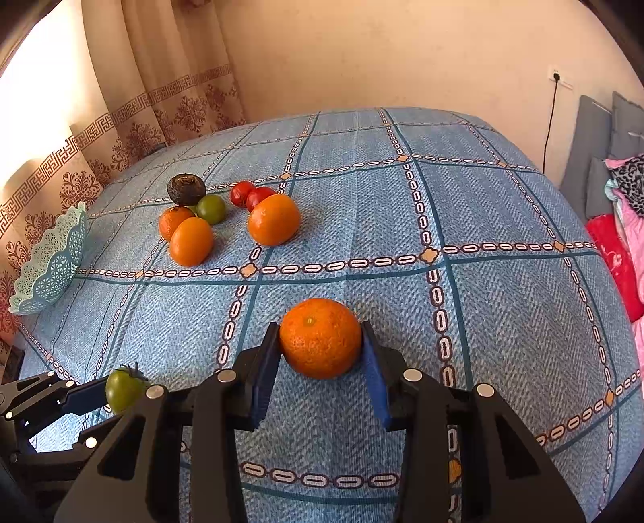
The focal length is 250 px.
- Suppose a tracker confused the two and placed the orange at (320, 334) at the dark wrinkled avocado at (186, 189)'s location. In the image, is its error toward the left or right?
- Left.
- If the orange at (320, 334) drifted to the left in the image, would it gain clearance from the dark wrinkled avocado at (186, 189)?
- No.
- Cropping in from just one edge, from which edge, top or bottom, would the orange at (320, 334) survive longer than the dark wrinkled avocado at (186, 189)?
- Top.
